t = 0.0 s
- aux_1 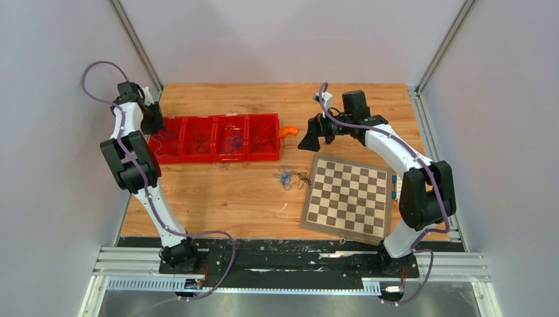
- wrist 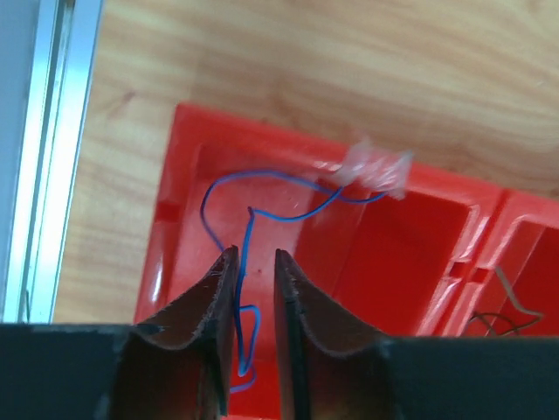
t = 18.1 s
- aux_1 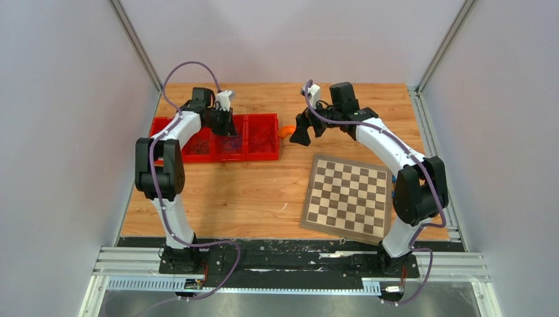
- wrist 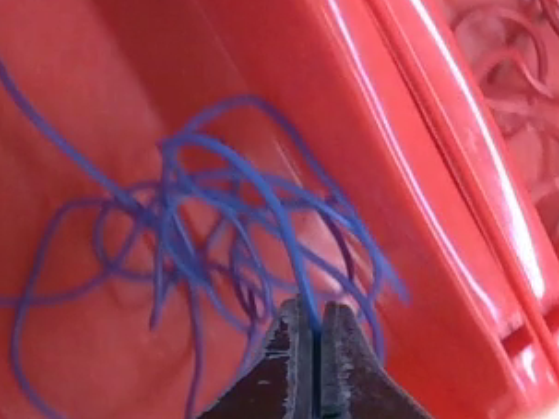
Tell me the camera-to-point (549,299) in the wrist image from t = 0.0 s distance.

Its depth is about 23.0cm.

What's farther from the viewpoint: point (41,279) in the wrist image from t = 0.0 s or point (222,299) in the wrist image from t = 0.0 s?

Point (41,279) in the wrist image from t = 0.0 s, it's more distant.

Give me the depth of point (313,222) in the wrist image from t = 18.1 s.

That's 20.2cm.

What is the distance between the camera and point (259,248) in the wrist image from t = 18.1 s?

Approximately 21.4cm.

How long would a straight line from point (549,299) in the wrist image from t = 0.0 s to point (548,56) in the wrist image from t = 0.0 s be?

Roughly 13.7cm.

